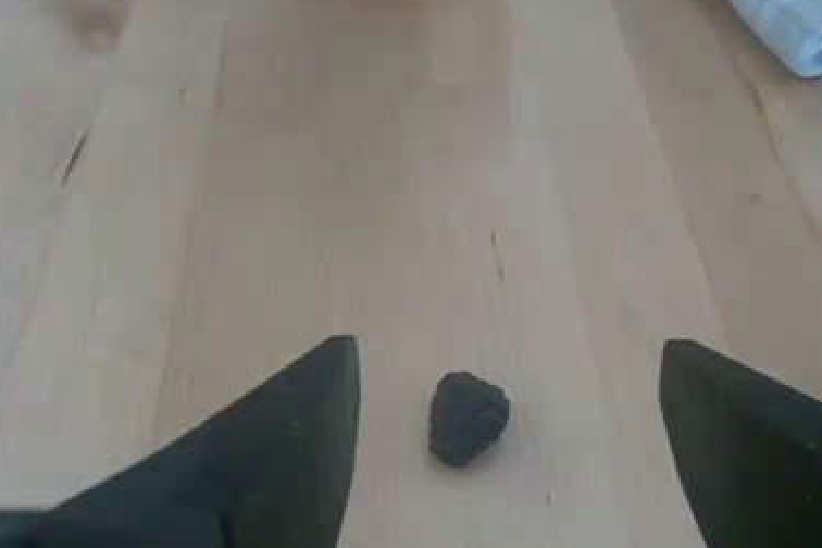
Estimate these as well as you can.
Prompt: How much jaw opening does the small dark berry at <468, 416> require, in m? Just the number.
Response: 0.022

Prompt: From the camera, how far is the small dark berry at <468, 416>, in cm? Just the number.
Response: 20.8

